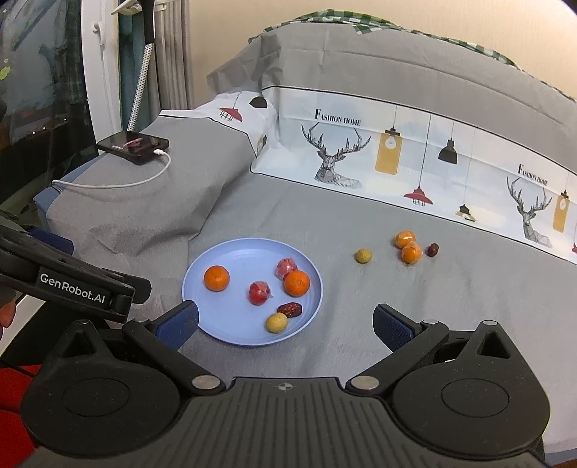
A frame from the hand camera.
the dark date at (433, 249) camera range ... 0.46 m
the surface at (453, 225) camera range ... 0.54 m
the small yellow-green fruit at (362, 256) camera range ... 0.44 m
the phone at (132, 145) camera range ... 0.40 m
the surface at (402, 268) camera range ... 0.44 m
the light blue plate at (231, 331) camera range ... 0.33 m
